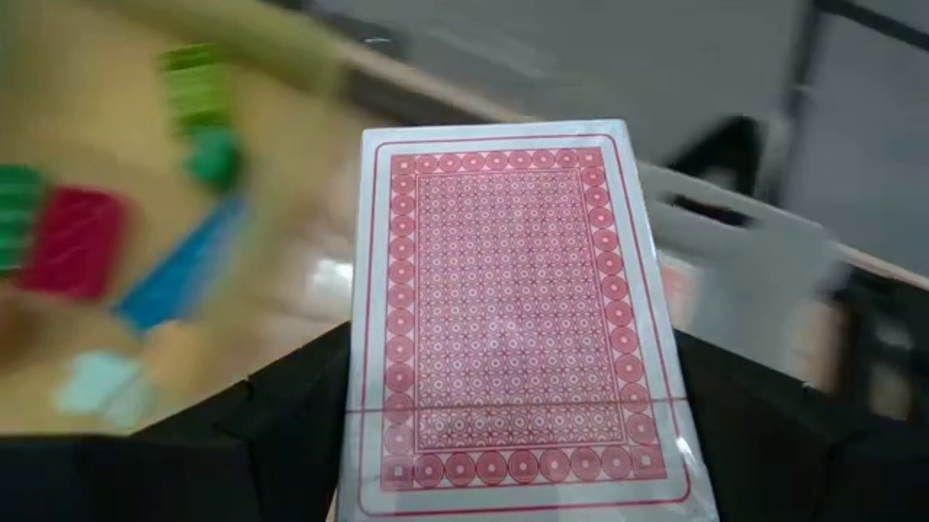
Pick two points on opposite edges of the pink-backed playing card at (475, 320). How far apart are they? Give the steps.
True size ≈ 6.4 cm
Endpoints: (353, 320), (668, 320)
Size in the image = 668 - 353 = 315 px
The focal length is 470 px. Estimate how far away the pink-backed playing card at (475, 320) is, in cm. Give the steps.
Depth = focal length · true size / size in the image = 470 · 6.4 / 315 = 9.5 cm
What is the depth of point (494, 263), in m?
0.101
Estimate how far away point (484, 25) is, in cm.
136.3
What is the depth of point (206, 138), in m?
0.290
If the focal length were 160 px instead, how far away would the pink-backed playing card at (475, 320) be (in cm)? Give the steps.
Depth = focal length · true size / size in the image = 160 · 6.4 / 315 = 3.3 cm
